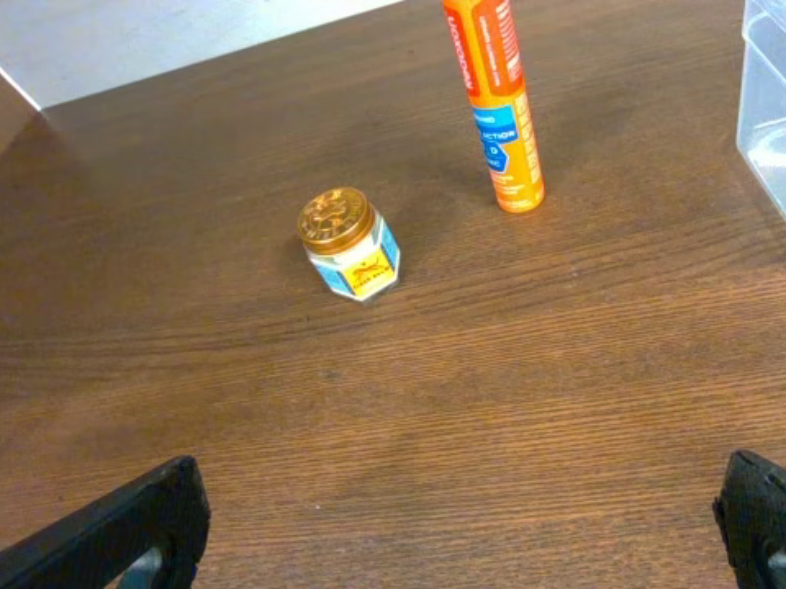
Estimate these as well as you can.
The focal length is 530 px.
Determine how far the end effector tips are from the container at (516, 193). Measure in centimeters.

22.2 cm

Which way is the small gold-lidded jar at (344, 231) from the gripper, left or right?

Left

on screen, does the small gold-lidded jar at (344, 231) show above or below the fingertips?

Above

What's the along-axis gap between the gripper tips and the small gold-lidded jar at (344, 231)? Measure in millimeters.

178 mm

